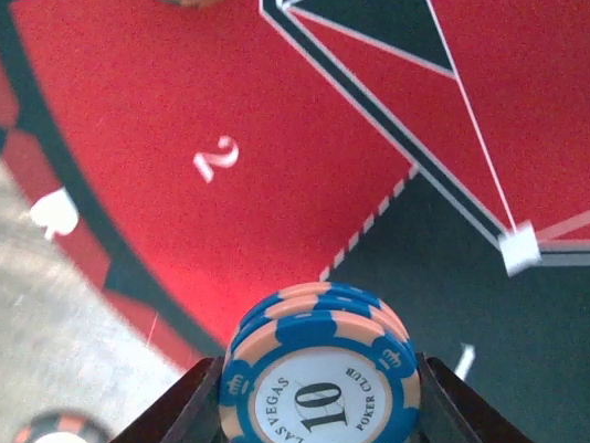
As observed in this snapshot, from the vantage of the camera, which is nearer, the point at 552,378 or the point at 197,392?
the point at 197,392

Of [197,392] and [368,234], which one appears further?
[368,234]

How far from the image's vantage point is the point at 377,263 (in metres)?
0.145

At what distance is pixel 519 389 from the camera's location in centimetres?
15.0

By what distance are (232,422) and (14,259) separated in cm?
11.0

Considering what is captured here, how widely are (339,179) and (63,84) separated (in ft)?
0.304

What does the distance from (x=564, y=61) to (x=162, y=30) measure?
0.416 feet

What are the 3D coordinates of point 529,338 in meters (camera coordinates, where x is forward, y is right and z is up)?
(0.147, 0.083, -0.041)

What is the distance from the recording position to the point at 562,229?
141 millimetres

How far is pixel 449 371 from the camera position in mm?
82

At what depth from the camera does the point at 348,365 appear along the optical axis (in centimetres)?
8.0

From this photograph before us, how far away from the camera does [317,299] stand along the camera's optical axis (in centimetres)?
8.1

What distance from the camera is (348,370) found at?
0.080m

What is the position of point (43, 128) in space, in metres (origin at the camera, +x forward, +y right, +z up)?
(0.141, -0.081, 0.030)

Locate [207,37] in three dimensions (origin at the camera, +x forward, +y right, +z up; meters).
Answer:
(0.135, -0.027, 0.057)

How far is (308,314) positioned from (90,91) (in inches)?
4.24

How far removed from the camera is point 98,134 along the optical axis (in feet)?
0.462

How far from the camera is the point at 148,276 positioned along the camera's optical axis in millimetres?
147

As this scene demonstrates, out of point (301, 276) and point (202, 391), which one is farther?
point (301, 276)

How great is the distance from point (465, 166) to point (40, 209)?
141 mm
